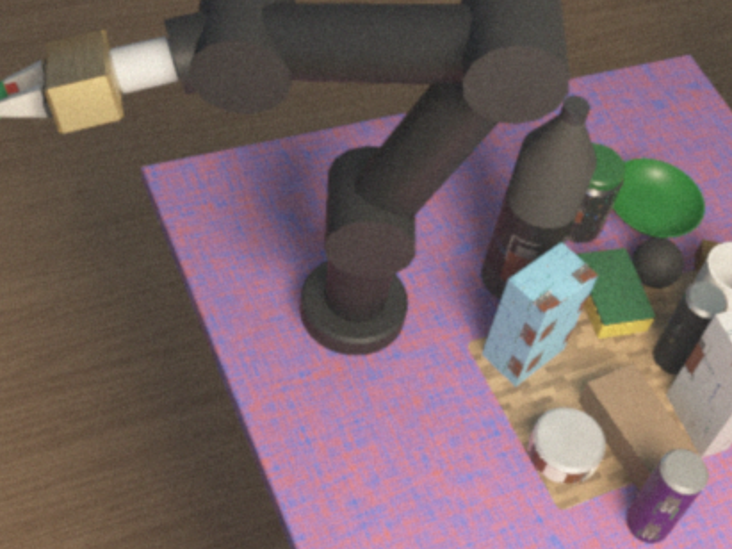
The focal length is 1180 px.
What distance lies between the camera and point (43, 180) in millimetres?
2379

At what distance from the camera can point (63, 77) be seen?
1.12m

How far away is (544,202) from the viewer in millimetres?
1311

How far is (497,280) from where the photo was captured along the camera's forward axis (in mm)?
1449

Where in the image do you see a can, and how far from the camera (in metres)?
(688, 325), 1.350 metres

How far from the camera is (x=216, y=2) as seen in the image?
1.16 metres

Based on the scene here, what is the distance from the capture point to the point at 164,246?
2318mm

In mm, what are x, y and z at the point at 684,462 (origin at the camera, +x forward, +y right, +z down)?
(1203, 333, 197)

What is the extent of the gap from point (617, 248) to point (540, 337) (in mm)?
281

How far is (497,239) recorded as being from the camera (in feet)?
4.63

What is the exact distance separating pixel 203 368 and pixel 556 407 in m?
0.94

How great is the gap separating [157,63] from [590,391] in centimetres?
60.4

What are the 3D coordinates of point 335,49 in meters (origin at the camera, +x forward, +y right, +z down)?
(1.113, -0.027, -0.210)

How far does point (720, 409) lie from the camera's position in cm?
130.2
